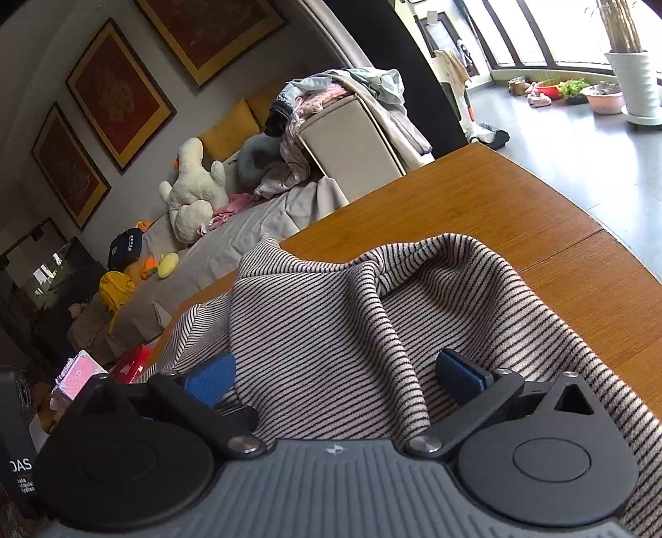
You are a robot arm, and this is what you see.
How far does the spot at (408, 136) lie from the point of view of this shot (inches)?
45.9 inches.

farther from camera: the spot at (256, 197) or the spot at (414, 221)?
The spot at (256, 197).

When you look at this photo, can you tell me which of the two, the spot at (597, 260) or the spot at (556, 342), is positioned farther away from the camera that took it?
The spot at (597, 260).

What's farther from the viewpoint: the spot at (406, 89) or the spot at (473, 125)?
The spot at (473, 125).

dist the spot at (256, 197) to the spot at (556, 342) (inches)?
56.1 inches.

